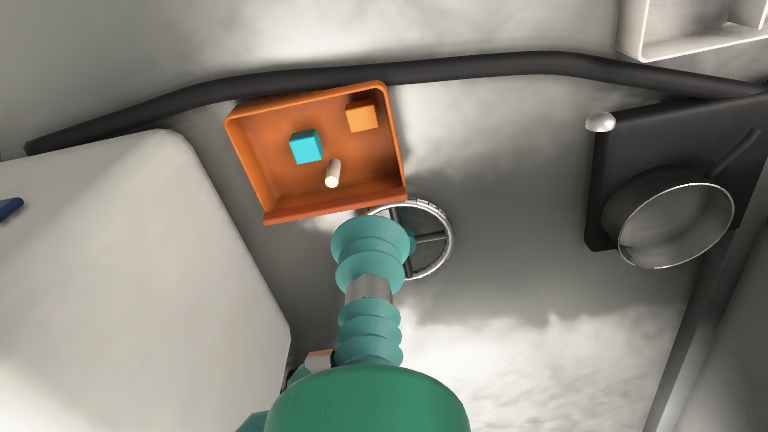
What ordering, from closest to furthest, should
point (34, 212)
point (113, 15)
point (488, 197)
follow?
point (34, 212), point (113, 15), point (488, 197)

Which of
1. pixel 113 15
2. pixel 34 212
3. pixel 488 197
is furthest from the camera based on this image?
pixel 488 197

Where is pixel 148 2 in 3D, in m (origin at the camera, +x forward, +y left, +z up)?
(0.353, 0.210, 0.191)

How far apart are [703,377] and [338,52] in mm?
750

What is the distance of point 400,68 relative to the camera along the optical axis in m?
0.367

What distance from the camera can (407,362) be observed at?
67.6cm

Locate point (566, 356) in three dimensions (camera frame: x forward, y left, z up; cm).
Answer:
(67.3, -31.1, -23.9)

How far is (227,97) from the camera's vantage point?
384mm

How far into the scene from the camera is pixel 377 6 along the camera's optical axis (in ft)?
1.174

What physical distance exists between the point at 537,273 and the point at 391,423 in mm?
544

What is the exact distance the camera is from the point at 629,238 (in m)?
0.480

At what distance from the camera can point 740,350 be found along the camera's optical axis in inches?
21.64

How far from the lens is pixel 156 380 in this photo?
30.5 cm

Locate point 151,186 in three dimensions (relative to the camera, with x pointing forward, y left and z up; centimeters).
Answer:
(34.1, 20.1, 2.5)

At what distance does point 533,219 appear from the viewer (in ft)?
1.646

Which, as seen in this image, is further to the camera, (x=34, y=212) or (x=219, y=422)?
(x=219, y=422)

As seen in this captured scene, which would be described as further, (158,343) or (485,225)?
(485,225)

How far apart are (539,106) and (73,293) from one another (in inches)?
16.85

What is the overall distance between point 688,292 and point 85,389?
72.1 cm

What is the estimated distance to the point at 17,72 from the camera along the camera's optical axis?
38.6 cm

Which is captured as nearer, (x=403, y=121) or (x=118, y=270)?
(x=118, y=270)

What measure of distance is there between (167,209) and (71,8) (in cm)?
20.0

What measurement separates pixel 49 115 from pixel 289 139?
0.252m
